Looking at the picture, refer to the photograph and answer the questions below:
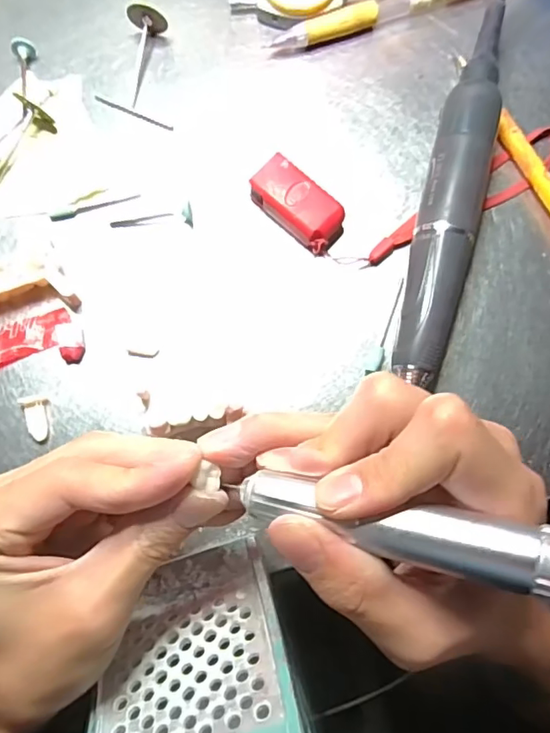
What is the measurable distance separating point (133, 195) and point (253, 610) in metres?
0.200

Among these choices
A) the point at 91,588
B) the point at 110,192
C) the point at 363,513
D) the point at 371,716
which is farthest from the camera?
the point at 371,716

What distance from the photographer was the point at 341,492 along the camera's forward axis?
0.485ft

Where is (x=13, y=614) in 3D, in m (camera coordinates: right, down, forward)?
(-0.082, 0.078, 0.164)

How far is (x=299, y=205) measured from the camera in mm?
248

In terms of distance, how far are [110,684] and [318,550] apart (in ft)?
0.353

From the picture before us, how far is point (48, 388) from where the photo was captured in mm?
245

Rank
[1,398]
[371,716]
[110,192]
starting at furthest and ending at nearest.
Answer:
1. [371,716]
2. [110,192]
3. [1,398]

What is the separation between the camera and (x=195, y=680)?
0.187 metres

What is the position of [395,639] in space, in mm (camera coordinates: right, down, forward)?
(35, 80, 151)

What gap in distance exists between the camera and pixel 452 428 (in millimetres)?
140

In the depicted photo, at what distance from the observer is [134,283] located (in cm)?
25.6

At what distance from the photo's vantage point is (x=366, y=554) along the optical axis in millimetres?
150

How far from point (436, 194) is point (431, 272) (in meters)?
0.037

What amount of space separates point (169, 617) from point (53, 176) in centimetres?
21.3

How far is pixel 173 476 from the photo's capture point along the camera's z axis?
16.2 centimetres

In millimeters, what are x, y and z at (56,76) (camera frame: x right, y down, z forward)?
(-111, -147, 284)

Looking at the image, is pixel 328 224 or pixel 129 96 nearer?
pixel 328 224

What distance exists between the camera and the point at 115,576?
0.168 meters

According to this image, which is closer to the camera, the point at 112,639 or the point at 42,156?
the point at 112,639

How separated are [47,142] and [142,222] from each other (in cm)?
6.5

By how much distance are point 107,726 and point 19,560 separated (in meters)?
0.069
